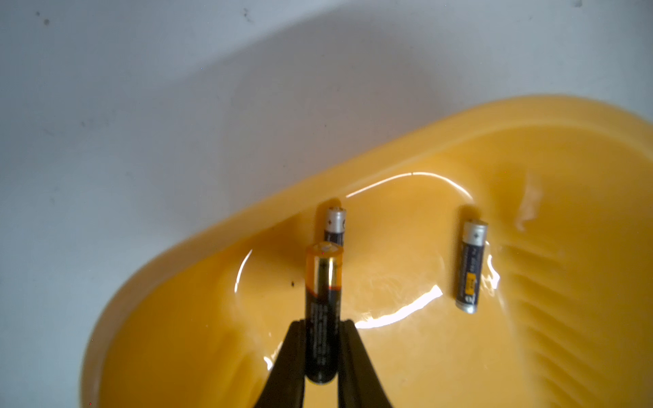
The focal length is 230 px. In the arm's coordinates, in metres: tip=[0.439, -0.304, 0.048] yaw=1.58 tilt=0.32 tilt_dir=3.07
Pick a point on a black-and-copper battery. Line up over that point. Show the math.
Black-and-copper battery: at (325, 252)
Spot straight below the gripper: (323, 329)
Error right in the picture ≈ 0.000 m
Error up in the picture ≈ 0.035 m
Picture right, in the arm's axes = (cos(yaw), sin(yaw)) = (cos(1.58), sin(1.58)) = (-0.009, 1.000)
Picture up, in the arm's axes = (-sin(yaw), cos(yaw)) = (-1.000, -0.009)
Move = error right * picture right + error up * picture up = 0.000 * (-0.009, 1.000) + 0.035 * (-1.000, -0.009) = (-0.035, 0.000) m
Target = tip + move = (0.439, -0.304) + (-0.035, 0.000) = (0.404, -0.304) m
Length of the move = sqrt((-0.035)^2 + 0.000^2) = 0.035 m
Lined up to begin with (within 0.02 m)? 0.035 >= 0.02, so no
